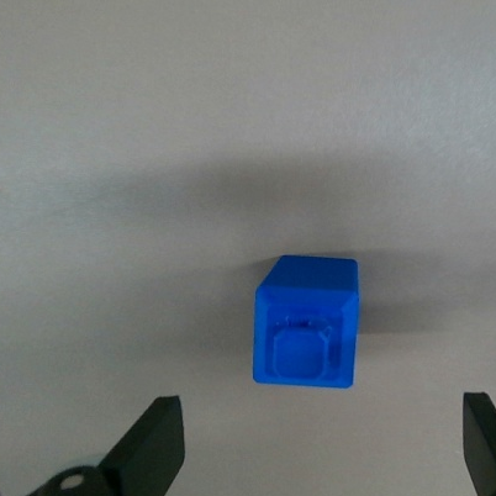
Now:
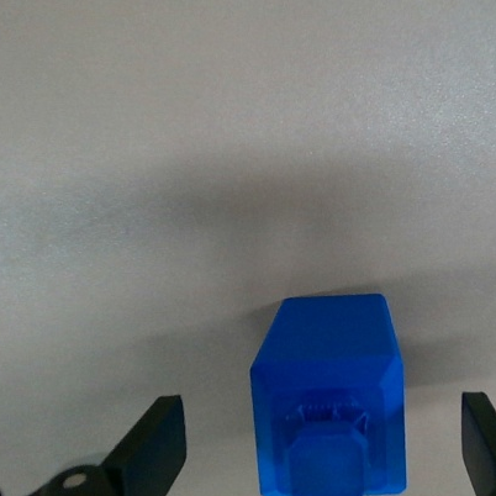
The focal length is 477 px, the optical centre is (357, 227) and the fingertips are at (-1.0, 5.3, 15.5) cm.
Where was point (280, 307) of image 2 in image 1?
[278, 260]
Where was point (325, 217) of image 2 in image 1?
[317, 198]
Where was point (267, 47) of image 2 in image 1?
[288, 67]
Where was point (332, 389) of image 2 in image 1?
[309, 309]
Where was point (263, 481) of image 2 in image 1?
[257, 367]
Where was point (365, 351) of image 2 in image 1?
[335, 287]
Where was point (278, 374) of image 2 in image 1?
[274, 295]
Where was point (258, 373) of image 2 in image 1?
[260, 292]
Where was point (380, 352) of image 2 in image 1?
[345, 289]
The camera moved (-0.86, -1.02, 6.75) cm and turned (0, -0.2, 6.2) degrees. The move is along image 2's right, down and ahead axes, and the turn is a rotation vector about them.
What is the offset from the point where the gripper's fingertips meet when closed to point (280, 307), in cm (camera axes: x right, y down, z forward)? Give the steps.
Match in image 1: (278, 260)
Lens distortion: small
With the camera's turn undone = (278, 260) rotated by (0, 0.2, -6.2) degrees = (284, 268)
Parallax in y = 268 - 307 = -39 px
Pixels from centre = 268 - 227 = 41 px
Depth = (focal length * move down - pixels from centre * move ahead) / parallax = (477 * (-1.02) - 41 * 6.75) / (-39) = (-486.54 - 276.75) / (-39) = -763.29 / (-39) = 19.6 cm
Right of the camera = (x - centre x) * depth / focal length = (280 - 357) * 19.6 / 477 = -3.2 cm
Down from the camera = (y - centre y) * depth / focal length = (307 - 227) * 19.6 / 477 = 3.3 cm
From the fingertips = (right, down, depth) - fingertips = (-3.2, 3.3, 19.6) - (-1.0, 5.3, 15.5) = (-2.2, -2.0, 4.1) cm
Would the fingertips close on that exact spot? no
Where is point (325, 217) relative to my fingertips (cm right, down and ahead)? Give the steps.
Match in image 1: (317, 198)
Lens distortion: small
With the camera's turn undone = (317, 198) rotated by (0, 0.2, -6.2) degrees = (316, 202)
Parallax in y = 202 - 217 = -15 px
Pixels from centre = 202 - 227 = -25 px
Depth = (focal length * move down - pixels from centre * move ahead) / parallax = (477 * (-1.02) - (-25) * 6.75) / (-15) = (-486.54 - (-168.75)) / (-15) = -317.79 / (-15) = 21.2 cm
Right of the camera = (x - centre x) * depth / focal length = (325 - 357) * 21.2 / 477 = -1.4 cm
Down from the camera = (y - centre y) * depth / focal length = (217 - 227) * 21.2 / 477 = -0.4 cm
From the fingertips = (right, down, depth) - fingertips = (-1.4, -0.4, 21.2) - (-1.0, 5.3, 15.5) = (-0.4, -5.7, 5.7) cm
Would the fingertips close on that exact spot? no
